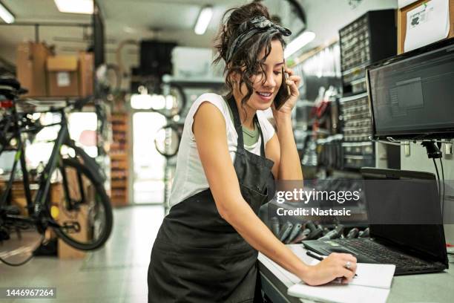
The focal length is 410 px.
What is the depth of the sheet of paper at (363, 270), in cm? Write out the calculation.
Edges: (258, 257), (393, 276)
Real span: about 34.0 cm
Span in pixels = sqrt((393 - 258)^2 + (276 - 257)^2) = 136 px
Distance = focal length * real span / span in pixels = 410 * 34.0 / 136 = 102.5 cm
